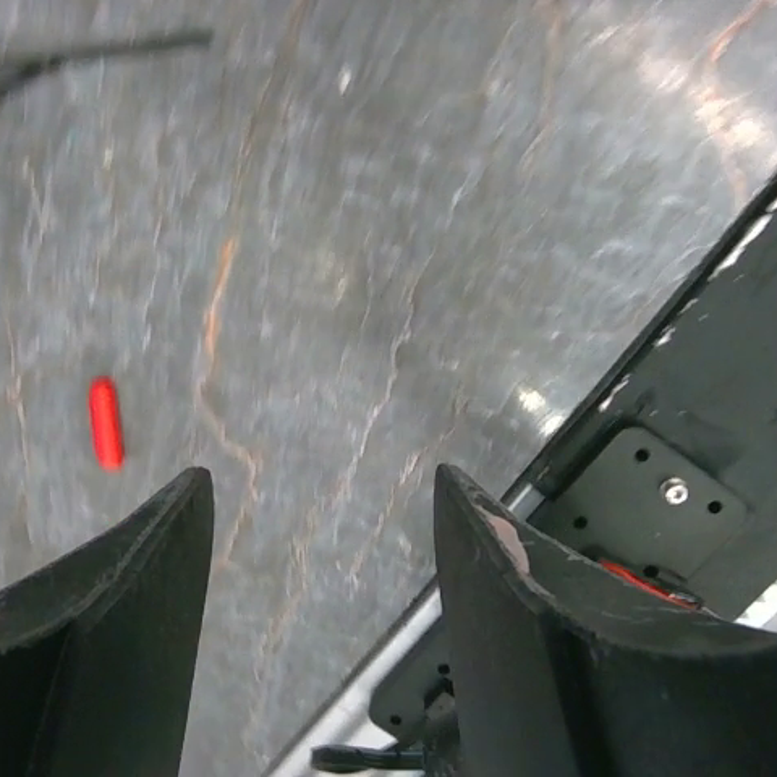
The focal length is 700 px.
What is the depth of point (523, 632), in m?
0.08
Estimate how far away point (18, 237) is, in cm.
31.7
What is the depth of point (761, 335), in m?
0.29
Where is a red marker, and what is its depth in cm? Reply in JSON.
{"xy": [106, 436], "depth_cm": 33.4}
